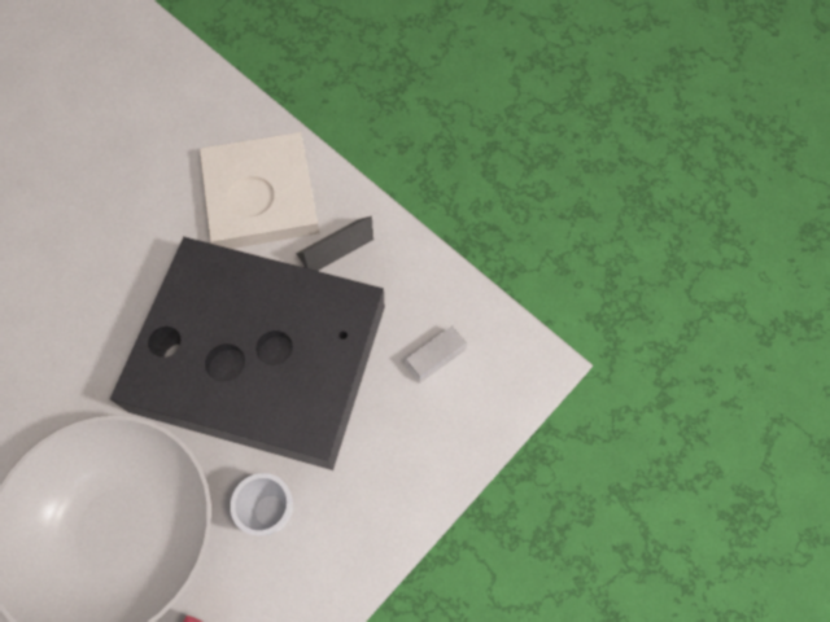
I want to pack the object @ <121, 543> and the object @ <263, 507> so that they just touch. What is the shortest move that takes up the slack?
roughly 0.014 m

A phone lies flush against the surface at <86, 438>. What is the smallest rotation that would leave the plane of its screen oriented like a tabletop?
roughly 59 degrees

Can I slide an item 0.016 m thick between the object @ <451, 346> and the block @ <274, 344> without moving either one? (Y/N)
Y

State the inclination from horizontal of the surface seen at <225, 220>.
roughly 0 degrees

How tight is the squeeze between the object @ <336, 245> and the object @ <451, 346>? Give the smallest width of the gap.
roughly 0.119 m

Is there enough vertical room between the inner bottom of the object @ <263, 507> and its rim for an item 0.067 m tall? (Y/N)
N

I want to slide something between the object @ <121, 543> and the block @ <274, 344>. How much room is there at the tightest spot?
roughly 0.009 m

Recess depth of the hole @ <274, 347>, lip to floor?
roughly 0.016 m

